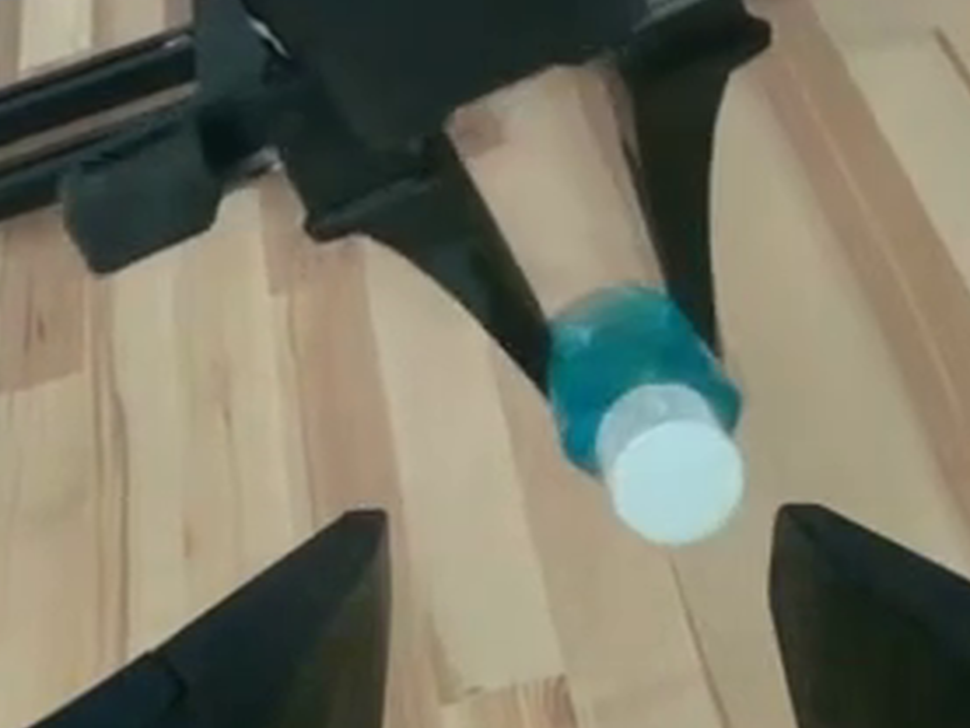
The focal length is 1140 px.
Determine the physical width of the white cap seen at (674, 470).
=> 2.2 centimetres
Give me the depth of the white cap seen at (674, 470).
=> 18.9 centimetres
